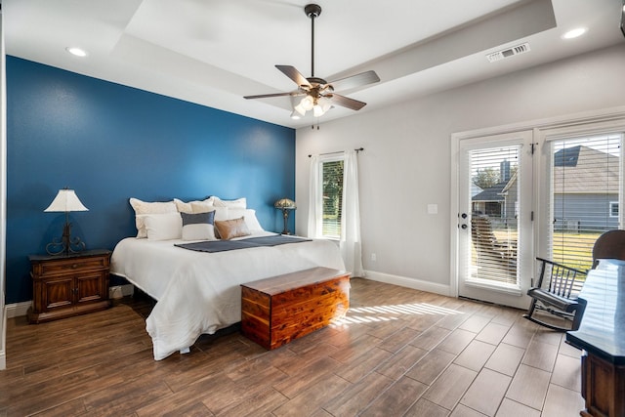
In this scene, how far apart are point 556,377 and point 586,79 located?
2.79 meters

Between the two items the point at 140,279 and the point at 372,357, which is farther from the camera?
the point at 140,279

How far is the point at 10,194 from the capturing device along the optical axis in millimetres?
3104

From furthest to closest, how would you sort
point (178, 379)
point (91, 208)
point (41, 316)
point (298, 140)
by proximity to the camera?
point (298, 140) → point (91, 208) → point (41, 316) → point (178, 379)

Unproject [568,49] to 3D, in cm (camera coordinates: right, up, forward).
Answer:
(247, 153, 288)

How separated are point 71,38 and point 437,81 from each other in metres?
3.84

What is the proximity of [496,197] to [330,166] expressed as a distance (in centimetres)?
273

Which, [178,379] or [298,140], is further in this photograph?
[298,140]

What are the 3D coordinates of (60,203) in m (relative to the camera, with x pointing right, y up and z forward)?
(-2.60, 0.05, 3.08)

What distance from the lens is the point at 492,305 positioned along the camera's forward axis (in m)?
3.55

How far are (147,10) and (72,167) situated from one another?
6.57ft

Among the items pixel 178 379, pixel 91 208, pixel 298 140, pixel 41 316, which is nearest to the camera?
pixel 178 379

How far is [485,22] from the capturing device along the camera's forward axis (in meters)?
2.86

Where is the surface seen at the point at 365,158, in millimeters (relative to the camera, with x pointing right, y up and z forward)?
(864, 808, 4844)

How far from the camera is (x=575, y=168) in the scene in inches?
119

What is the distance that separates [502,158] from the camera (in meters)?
3.49

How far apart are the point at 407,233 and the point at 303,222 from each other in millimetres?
2166

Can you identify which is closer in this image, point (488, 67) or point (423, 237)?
point (488, 67)

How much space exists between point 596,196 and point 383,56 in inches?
104

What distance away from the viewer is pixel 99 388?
1.91 metres

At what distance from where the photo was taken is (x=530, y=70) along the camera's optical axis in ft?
10.7

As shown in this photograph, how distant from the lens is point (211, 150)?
4719 millimetres

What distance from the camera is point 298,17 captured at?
9.16 ft
